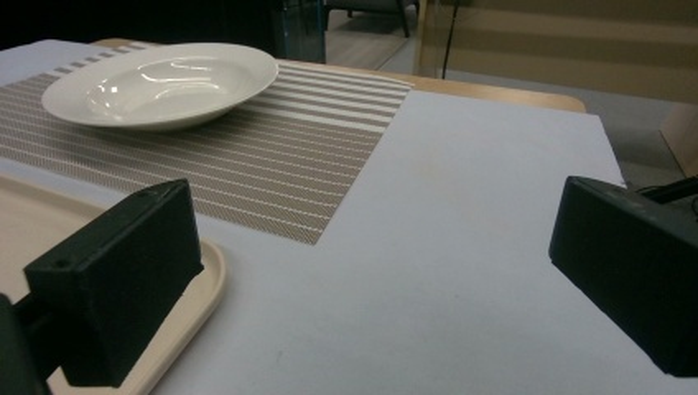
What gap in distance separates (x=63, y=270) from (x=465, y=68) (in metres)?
1.53

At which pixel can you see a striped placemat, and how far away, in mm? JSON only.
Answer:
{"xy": [272, 165], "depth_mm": 290}

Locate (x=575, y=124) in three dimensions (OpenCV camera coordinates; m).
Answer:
(0.219, -0.071, 0.344)

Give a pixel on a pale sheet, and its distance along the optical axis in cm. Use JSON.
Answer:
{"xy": [461, 247], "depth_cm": 21.8}

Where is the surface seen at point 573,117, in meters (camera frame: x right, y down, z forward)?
(0.224, -0.079, 0.354)

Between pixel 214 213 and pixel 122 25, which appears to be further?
pixel 122 25

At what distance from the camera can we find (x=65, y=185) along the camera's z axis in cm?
27.0

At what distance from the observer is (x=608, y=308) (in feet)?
0.24

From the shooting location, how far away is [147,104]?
0.37 metres

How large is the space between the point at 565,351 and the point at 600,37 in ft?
4.74

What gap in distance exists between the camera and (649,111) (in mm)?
1955

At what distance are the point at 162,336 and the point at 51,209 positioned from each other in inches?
5.63

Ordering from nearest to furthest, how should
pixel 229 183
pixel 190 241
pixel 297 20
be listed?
pixel 190 241
pixel 229 183
pixel 297 20

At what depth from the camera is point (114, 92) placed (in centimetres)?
36.7

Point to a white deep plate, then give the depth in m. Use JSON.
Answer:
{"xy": [157, 81], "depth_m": 0.402}

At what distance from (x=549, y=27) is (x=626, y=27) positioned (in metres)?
0.23

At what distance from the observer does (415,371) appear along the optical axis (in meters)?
0.16

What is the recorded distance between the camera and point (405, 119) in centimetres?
35.5

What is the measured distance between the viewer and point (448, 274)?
20.2 centimetres

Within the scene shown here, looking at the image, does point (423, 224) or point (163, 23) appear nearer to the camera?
point (423, 224)
